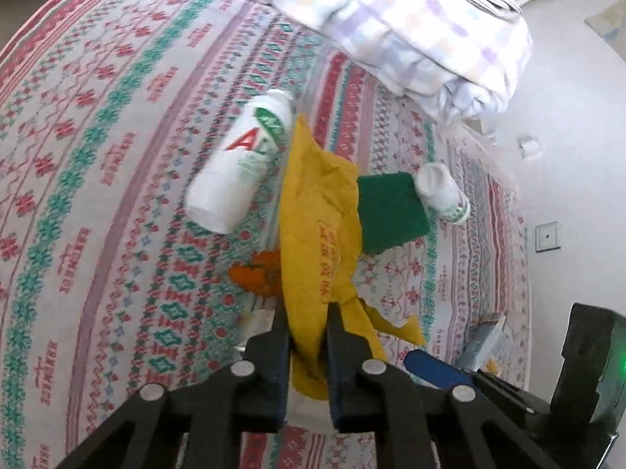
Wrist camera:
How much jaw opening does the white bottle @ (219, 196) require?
around 3.3 centimeters

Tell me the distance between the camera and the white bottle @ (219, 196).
around 15.1 centimeters

